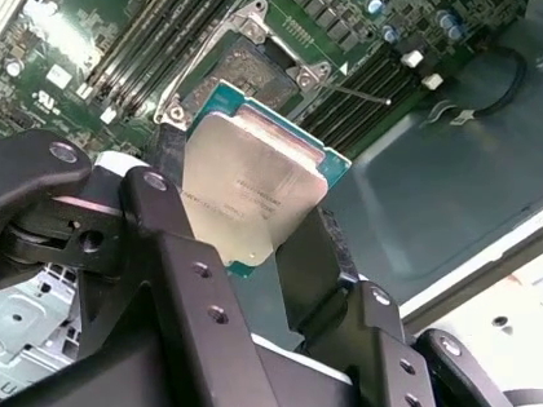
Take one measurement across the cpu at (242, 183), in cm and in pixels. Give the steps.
True size: about 4.1 cm
Endpoints: (185, 144), (300, 222)
Size in the image = sqrt((300 - 185)^2 + (222 - 144)^2) = 139 px
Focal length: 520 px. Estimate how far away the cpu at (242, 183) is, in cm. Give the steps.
Depth = focal length * true size / size in the image = 520 * 4.1 / 139 = 15.3 cm
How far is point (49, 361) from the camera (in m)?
0.365
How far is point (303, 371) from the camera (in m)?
0.089
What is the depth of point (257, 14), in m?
0.303
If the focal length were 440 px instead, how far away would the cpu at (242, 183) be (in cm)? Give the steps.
Depth = focal length * true size / size in the image = 440 * 4.1 / 139 = 13.0 cm
